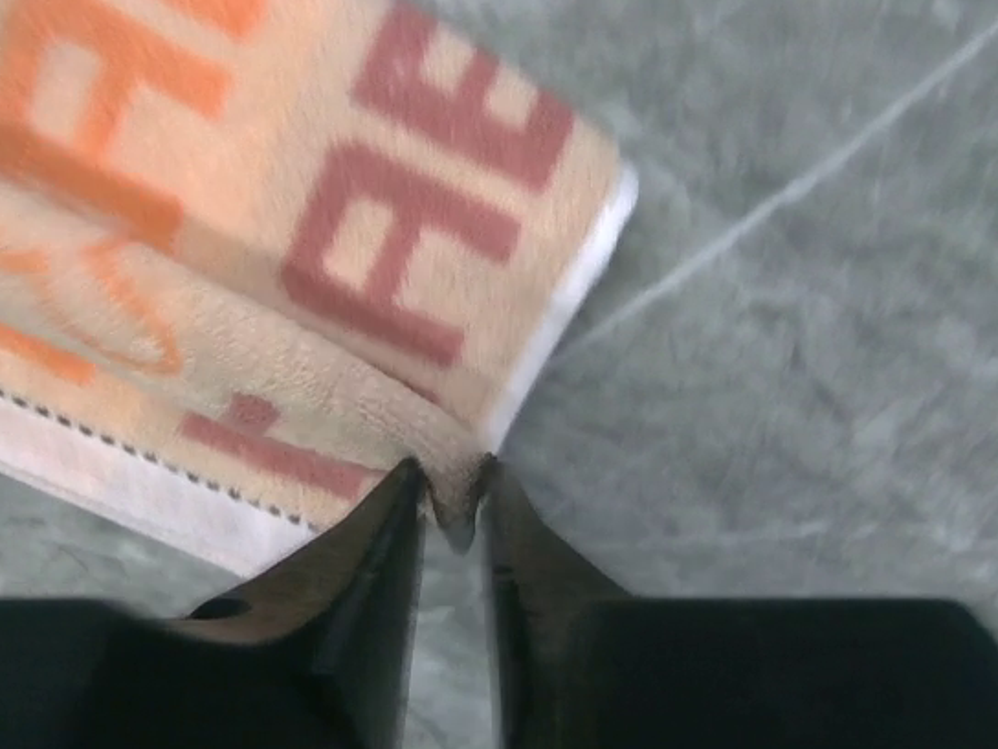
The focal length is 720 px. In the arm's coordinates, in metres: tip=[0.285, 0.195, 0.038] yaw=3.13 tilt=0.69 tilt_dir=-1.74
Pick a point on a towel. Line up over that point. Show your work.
Towel: pixel (243, 191)
Where the gripper would land: (448, 471)
Offset right in the picture: about -0.040 m
Offset up in the picture: about 0.058 m
Picture right, in the arm's axes = (cos(yaw), sin(yaw)) = (cos(3.13), sin(3.13)) = (-1.000, 0.012)
Picture up, in the arm's axes = (-sin(yaw), cos(yaw)) = (-0.012, -1.000)
Move = offset right * picture right + offset up * picture up = -0.040 * (-1.000, 0.012) + 0.058 * (-0.012, -1.000) = (0.039, -0.058) m
Goal = tip + move = (0.285, 0.195) + (0.039, -0.058) = (0.324, 0.137) m
Length of the move = sqrt(0.039^2 + (-0.058)^2) = 0.070 m
Lined up to begin with (within 0.02 m)? 0.070 >= 0.02, so no
